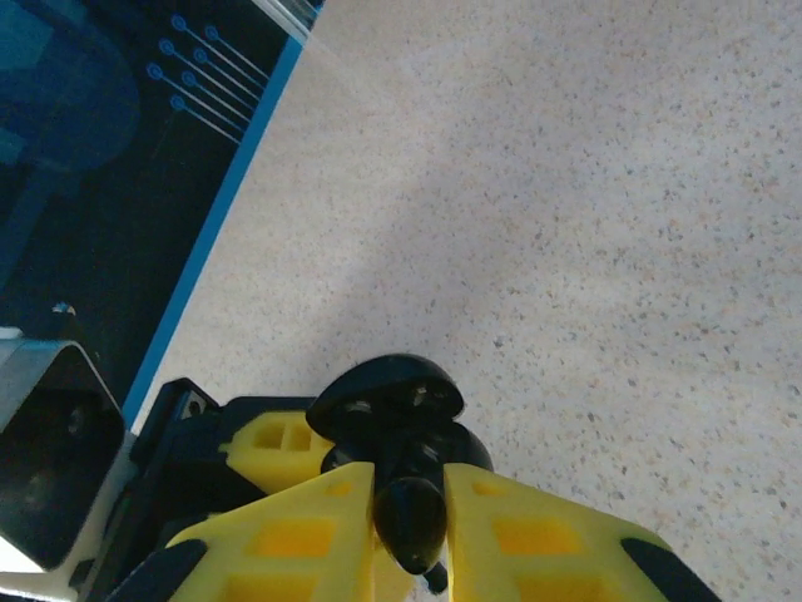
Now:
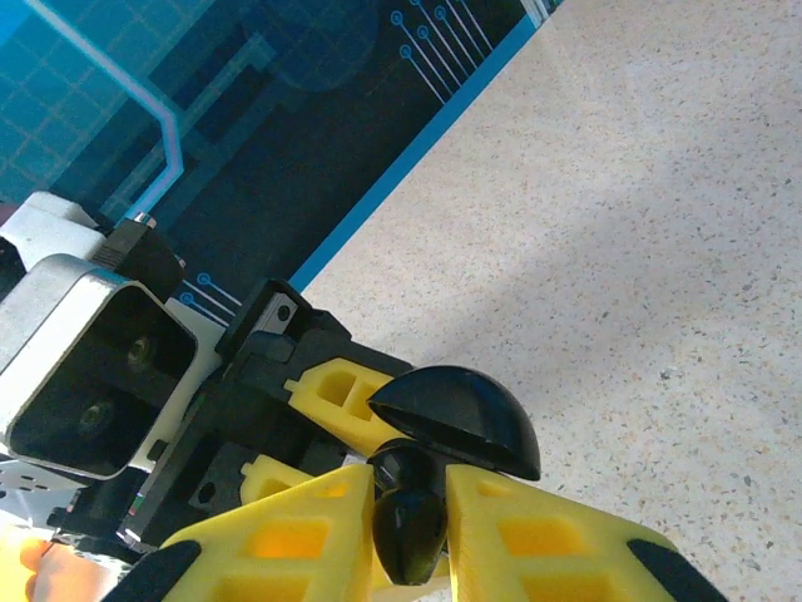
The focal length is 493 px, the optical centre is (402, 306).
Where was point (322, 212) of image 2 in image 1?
[148, 290]
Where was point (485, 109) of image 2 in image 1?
[276, 137]
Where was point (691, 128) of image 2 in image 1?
[453, 104]
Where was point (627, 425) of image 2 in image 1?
[481, 404]
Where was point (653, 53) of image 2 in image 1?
[404, 44]
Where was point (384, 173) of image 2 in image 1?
[201, 230]
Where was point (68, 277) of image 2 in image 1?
moved
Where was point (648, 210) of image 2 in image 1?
[440, 190]
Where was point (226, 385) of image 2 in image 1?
moved
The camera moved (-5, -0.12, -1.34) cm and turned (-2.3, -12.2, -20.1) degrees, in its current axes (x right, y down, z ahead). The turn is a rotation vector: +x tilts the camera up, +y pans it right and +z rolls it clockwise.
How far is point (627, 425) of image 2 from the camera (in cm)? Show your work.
Same point in image 1: (481, 404)
Lens distortion: small
Corrected for the turn = (481, 404) rotated by (2.3, 12.2, 20.1) degrees = (553, 429)
Parallax in x = 553 − 627 = -74 px
Pixels from centre = 553 − 402 = 151 px
Depth = (focal length × move right − pixels from centre × move ahead) / parallax = (493 × (-5) − 151 × (-1.34)) / (-74) = (-2465 − (-202.34)) / (-74) = -2262.66 / (-74) = 30.6 cm
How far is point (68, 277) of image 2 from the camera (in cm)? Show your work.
Same point in image 1: it moved, so can't triangulate
Depth by eye ≈ 10.6 cm
